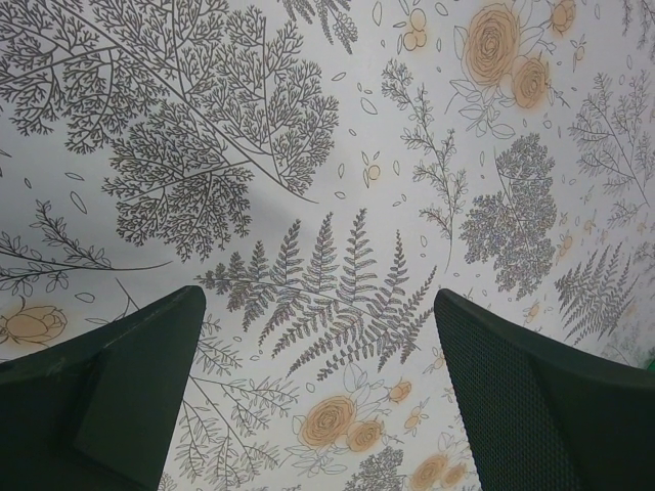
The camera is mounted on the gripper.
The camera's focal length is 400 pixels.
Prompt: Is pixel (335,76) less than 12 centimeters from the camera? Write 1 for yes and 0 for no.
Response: 0

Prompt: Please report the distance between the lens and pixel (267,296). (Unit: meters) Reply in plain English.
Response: From the lens, pixel (267,296) is about 0.199 meters away.

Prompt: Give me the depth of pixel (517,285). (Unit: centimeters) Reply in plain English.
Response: Relative to the camera, pixel (517,285) sits at a depth of 30.0 centimeters.

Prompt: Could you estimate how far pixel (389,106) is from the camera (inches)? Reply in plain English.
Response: The camera is separated from pixel (389,106) by 7.6 inches.

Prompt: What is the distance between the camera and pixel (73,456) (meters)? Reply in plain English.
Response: The distance between the lens and pixel (73,456) is 0.073 meters.

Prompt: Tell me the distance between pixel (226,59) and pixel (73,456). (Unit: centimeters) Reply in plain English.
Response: distance from pixel (226,59) to pixel (73,456) is roughly 13.6 centimeters

